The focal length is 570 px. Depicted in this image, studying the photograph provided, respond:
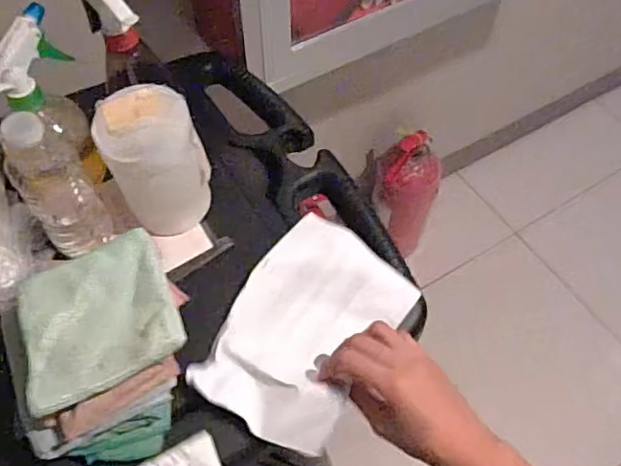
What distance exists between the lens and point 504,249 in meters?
1.937

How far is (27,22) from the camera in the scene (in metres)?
0.479

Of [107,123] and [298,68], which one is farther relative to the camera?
[298,68]

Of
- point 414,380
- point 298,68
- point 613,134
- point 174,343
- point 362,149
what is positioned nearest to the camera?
point 174,343

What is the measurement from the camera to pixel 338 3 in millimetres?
870

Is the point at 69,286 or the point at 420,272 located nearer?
the point at 69,286

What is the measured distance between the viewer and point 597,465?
6.201 ft

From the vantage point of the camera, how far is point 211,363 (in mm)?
518

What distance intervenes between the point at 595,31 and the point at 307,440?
1.825 metres

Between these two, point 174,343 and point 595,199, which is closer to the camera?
point 174,343

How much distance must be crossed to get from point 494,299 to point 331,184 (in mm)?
1542

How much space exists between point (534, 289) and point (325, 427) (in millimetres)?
1566

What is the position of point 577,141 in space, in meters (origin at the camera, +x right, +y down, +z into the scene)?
(0.969, -0.337, 2.120)

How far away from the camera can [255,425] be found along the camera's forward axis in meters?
0.502

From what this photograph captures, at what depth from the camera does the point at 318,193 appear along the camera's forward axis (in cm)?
63.3

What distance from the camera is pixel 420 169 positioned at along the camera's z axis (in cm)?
143.5

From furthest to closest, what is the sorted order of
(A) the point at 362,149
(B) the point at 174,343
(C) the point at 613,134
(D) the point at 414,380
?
(C) the point at 613,134, (A) the point at 362,149, (D) the point at 414,380, (B) the point at 174,343

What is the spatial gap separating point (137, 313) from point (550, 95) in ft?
6.321

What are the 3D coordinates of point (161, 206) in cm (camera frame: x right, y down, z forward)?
(-14.4, -2.6, 53.9)

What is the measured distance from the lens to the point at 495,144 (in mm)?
2126

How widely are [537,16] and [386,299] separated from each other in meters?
1.680

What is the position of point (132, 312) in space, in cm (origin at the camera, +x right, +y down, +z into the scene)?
(-14.1, 6.2, 44.6)

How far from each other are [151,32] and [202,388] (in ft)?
1.704
